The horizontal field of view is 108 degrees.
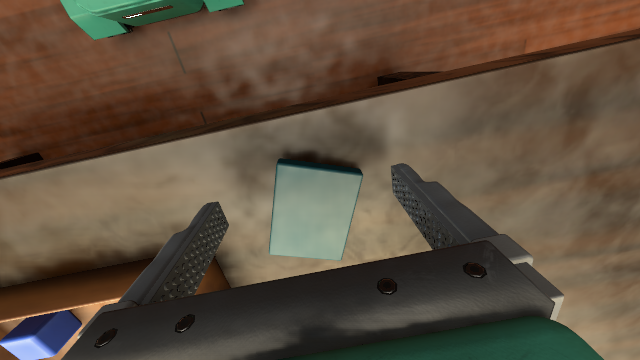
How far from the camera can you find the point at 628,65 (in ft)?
0.507

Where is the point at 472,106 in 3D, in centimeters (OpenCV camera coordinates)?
(10.5, -5.1, 16.1)

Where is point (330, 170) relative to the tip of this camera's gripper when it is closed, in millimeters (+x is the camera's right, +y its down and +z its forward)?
(16, -17, 11)

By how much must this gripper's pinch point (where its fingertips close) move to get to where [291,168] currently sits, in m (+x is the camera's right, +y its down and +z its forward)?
(-0.011, -0.019, 0.009)

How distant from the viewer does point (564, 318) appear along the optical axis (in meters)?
0.267

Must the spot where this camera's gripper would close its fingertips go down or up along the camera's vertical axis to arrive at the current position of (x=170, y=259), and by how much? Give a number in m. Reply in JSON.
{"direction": "down", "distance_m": 0.024}

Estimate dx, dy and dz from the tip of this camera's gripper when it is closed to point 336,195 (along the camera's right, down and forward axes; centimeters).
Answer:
(2.1, 0.1, 1.9)

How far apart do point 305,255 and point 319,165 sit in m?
0.079

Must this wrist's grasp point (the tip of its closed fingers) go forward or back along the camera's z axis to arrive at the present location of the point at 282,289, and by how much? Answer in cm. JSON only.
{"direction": "back", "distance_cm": 9.1}

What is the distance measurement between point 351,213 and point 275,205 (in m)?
0.058

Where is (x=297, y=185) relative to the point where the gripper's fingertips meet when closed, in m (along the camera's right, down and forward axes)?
(-0.007, -0.007, 0.014)

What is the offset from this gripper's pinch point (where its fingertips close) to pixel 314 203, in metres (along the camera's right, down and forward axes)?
(0.005, 0.007, 0.021)

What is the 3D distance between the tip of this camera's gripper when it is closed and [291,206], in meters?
0.026

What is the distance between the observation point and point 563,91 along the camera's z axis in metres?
0.160

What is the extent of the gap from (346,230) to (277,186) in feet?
0.214

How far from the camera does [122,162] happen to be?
6.51 inches

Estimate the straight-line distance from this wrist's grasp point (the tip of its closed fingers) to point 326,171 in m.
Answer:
0.024

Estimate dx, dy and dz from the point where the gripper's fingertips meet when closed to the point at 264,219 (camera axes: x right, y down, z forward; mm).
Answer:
(-37, 21, 39)

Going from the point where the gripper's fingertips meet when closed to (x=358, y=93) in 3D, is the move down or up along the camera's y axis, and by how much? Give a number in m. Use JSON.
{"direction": "up", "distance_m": 0.078}

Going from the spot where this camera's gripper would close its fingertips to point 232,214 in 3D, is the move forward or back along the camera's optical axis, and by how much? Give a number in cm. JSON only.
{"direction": "forward", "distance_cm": 3.6}
